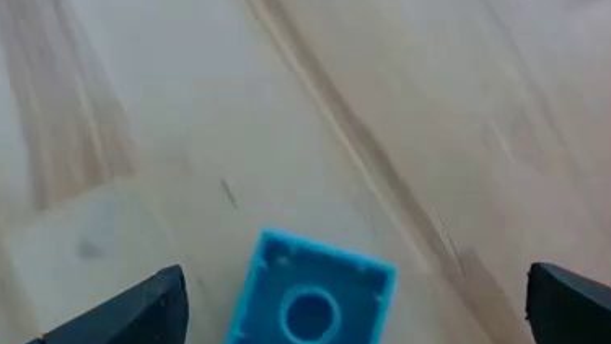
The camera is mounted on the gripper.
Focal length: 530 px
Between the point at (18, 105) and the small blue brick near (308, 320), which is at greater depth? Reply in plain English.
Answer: Depth comparison of the point at (18, 105) and the small blue brick near (308, 320): the farther is the point at (18, 105).
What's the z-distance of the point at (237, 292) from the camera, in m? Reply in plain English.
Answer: Relative to the camera, the point at (237, 292) sits at a depth of 0.138 metres.
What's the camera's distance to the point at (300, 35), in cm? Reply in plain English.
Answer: From the lens, the point at (300, 35) is about 16.4 centimetres away.
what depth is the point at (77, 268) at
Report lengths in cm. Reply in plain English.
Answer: From the lens, the point at (77, 268) is about 14.1 centimetres away.
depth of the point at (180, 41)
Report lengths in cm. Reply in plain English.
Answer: Relative to the camera, the point at (180, 41) sits at a depth of 16.4 centimetres.
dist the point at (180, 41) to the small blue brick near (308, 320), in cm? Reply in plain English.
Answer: Between the point at (180, 41) and the small blue brick near (308, 320), the distance is 9.4 centimetres.
